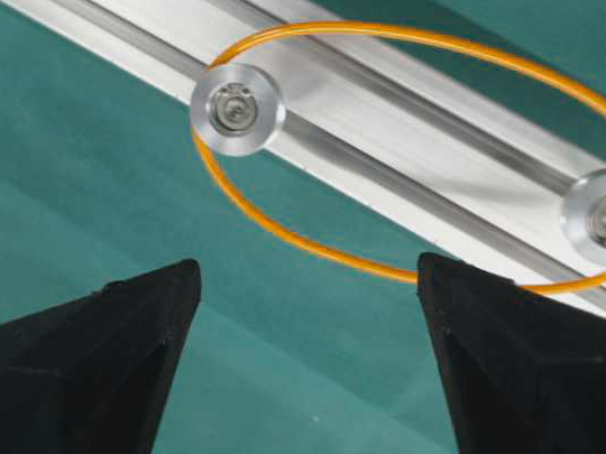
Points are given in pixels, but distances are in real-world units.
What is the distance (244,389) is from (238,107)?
156 mm

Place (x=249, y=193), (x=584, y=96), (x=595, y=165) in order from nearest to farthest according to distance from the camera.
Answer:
1. (x=584, y=96)
2. (x=595, y=165)
3. (x=249, y=193)

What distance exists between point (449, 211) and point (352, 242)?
0.182ft

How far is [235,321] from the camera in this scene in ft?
1.131

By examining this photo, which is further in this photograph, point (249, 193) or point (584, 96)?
point (249, 193)

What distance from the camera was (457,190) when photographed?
0.924 ft

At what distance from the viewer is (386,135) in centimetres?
28.1

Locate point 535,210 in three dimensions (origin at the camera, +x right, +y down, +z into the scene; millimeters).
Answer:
(89, -6, 279)

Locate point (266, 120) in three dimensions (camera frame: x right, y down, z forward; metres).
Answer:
(-0.013, -0.037, 0.255)

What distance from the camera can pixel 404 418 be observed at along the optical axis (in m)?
0.344

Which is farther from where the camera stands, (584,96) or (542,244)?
(542,244)

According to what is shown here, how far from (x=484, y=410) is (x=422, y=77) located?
0.175m

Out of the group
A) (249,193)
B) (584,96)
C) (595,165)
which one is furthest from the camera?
(249,193)

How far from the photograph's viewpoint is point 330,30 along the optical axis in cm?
23.8

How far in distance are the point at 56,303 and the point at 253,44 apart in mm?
177

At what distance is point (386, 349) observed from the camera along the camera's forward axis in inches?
13.30

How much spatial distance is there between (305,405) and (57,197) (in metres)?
0.153

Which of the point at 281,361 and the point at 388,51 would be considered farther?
the point at 281,361

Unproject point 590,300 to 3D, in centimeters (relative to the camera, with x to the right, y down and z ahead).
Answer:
(11.5, 3.0, 29.0)

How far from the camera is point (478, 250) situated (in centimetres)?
28.8

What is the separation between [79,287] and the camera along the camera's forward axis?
0.349 meters

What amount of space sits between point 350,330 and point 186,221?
0.298 ft

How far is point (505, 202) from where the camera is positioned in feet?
0.920
